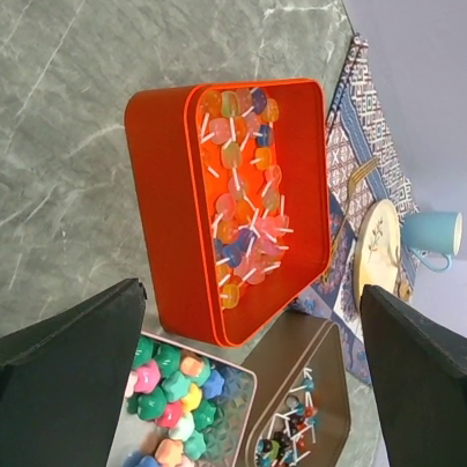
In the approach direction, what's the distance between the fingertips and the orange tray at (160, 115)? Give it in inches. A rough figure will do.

6 in

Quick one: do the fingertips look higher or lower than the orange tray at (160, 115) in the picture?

lower

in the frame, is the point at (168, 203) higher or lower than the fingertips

higher

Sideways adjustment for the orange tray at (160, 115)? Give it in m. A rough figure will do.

left: 0.06 m

